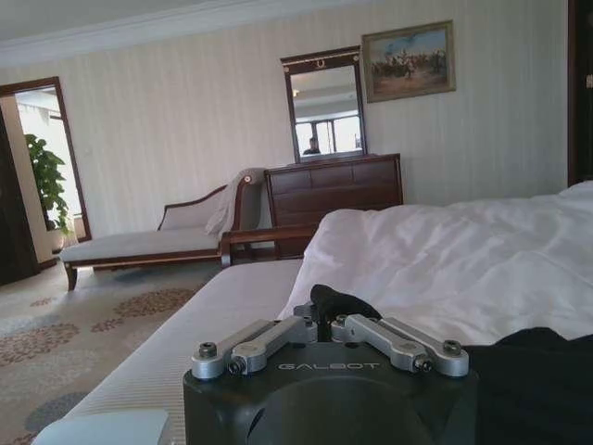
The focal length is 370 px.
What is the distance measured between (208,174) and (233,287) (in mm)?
2614

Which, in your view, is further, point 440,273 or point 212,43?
point 212,43

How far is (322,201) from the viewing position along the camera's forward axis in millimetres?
3170

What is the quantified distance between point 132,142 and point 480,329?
13.043ft

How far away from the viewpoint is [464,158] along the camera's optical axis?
3436mm

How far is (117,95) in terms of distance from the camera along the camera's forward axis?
12.189 feet

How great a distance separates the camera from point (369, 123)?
11.436 feet

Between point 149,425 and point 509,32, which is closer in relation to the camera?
point 149,425

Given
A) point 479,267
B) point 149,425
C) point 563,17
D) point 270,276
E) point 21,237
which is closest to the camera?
point 149,425

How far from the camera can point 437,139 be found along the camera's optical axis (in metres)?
3.437

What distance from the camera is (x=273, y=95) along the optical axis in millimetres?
3541

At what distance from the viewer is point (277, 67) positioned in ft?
11.463

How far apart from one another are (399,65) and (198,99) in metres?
1.960

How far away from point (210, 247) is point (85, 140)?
2014 mm

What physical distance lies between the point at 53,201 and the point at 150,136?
2.241 m

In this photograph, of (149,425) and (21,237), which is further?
(21,237)

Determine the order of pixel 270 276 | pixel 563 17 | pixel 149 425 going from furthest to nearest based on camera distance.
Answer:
1. pixel 563 17
2. pixel 270 276
3. pixel 149 425

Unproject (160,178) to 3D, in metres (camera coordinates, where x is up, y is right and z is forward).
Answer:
(0.513, -1.429, 3.807)

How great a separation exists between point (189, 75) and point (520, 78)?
3.099 m

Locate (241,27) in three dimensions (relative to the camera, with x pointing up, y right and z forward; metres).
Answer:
(1.913, -0.538, 3.470)

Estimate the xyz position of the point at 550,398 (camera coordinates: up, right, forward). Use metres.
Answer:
(-0.137, 0.204, 0.292)

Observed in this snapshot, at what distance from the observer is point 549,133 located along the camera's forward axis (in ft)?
10.859

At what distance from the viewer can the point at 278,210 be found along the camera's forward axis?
10.631ft
